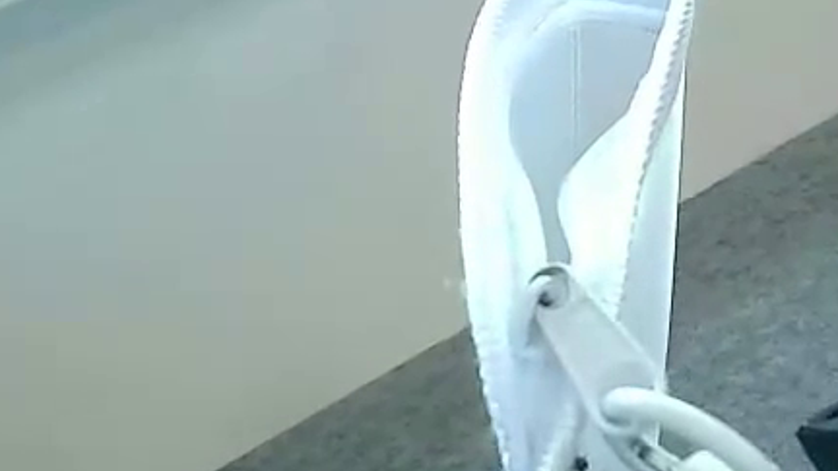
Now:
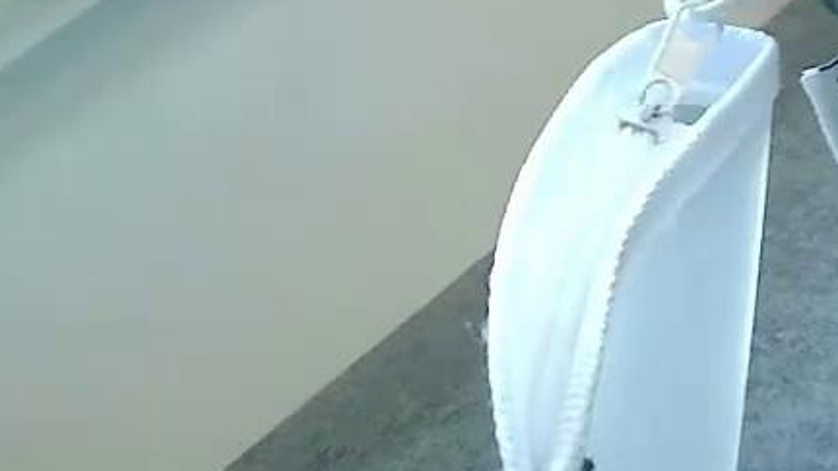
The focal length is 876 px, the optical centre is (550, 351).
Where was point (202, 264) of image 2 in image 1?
[218, 253]
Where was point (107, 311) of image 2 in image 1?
[106, 287]
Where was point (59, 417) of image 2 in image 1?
[34, 393]
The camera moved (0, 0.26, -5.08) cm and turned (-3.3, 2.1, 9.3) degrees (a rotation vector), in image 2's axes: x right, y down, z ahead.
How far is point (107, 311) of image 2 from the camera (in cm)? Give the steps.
Same point in image 1: (106, 287)
Lens distortion: small
With the camera's turn undone = (106, 287) rotated by (3.3, -2.1, -9.3) degrees = (55, 312)
Parallax in x = 55 - 107 = -52 px
Pixels from centre = 55 - 550 = -495 px
Depth = (focal length · move right - pixels from centre · move ahead) / parallax = (876 · 0 - (-495) · (-5.08)) / (-52) = (0 - 2514.6) / (-52) = -2514.6 / (-52) = 48.4 cm
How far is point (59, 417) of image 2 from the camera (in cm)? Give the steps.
Same point in image 1: (34, 393)
Lens distortion: small
With the camera's turn undone = (34, 393) rotated by (3.3, -2.1, -9.3) degrees = (2, 430)
Parallax in x = 2 - 59 = -57 px
Pixels from centre = 2 - 550 = -548 px
Depth = (focal length · move right - pixels from centre · move ahead) / parallax = (876 · 0 - (-548) · (-5.08)) / (-57) = (0 - 2783.84) / (-57) = -2783.84 / (-57) = 48.8 cm
